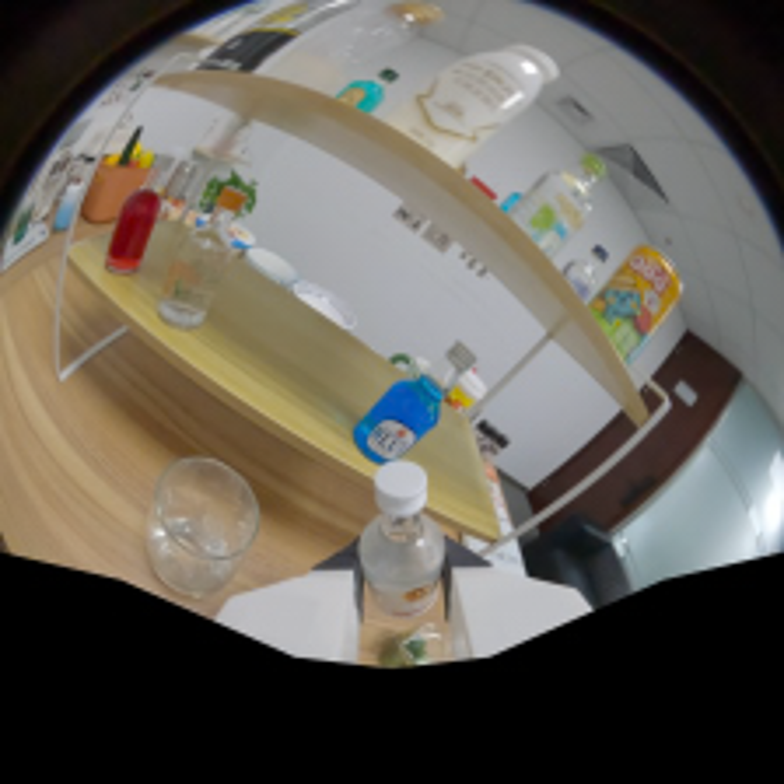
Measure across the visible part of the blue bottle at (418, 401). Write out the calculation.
Real size ~ 9.6 cm
Opposite edges: (366, 454), (468, 352)
Apparent size = sqrt((468 - 366)**2 + (454 - 352)**2) = 144 px
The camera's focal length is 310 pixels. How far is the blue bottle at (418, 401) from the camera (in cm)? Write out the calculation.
Depth = focal length * real size / apparent size = 310 * 9.6 / 144 = 20.7 cm
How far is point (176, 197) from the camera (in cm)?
42.7
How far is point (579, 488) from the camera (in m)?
0.204
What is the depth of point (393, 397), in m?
0.198
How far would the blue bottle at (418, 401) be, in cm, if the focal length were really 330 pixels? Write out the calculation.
Depth = focal length * real size / apparent size = 330 * 9.6 / 144 = 22.0 cm
